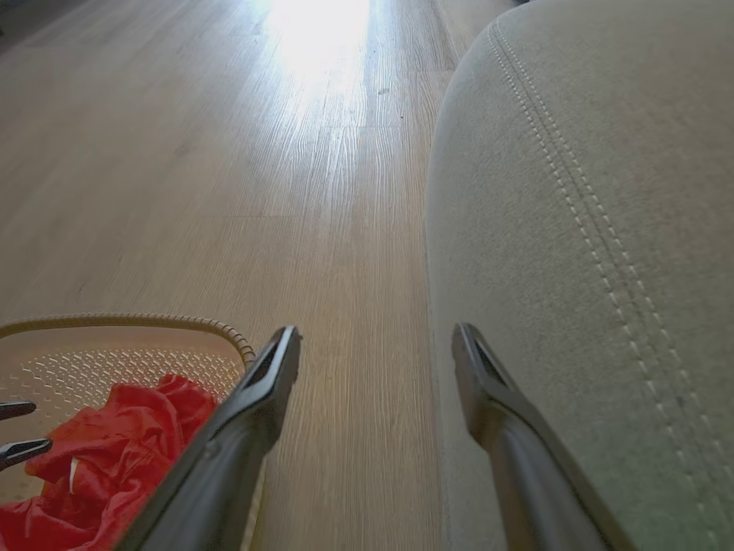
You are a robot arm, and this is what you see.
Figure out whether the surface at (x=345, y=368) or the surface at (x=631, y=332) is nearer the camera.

the surface at (x=631, y=332)

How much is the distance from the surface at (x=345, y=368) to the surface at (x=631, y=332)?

38.6 centimeters

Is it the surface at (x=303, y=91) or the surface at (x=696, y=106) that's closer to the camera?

the surface at (x=696, y=106)

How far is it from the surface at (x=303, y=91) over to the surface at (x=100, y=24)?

106.0 centimeters

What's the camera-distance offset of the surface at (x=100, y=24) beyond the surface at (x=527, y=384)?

124.3 centimeters

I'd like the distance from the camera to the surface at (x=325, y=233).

63.4 centimeters

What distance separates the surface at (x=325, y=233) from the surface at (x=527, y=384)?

51.1 centimeters

